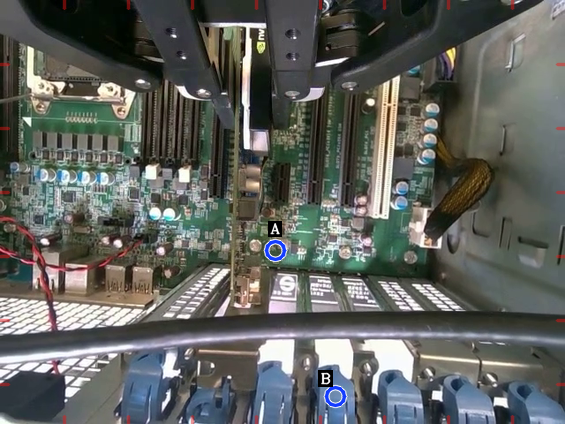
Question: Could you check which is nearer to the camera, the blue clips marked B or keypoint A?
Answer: blue clips marked B

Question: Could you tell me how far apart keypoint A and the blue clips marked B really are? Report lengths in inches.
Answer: 5.0

